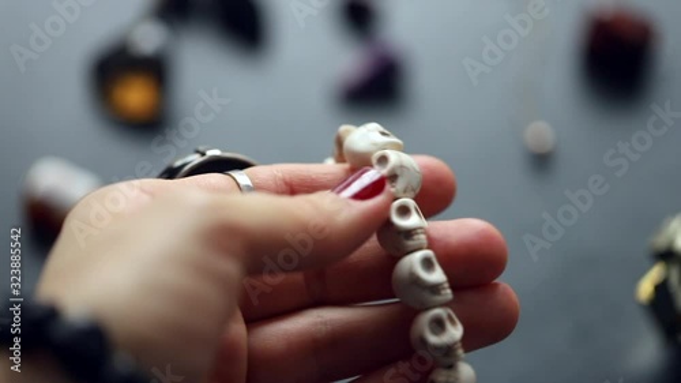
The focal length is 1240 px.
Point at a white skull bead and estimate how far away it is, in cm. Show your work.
Position in the image: (421, 281)
Edges: (401, 259), (441, 303)
Apparent size = √((441 − 401)² + (303 − 259)²) = 59 px
Physical size ≈ 1.4 cm
Distance from the camera = focal length × physical size / apparent size = 1240 × 1.4 / 59 = 29.4 cm
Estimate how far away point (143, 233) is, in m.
0.255
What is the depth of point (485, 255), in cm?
30.3
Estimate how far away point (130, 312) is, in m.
0.247
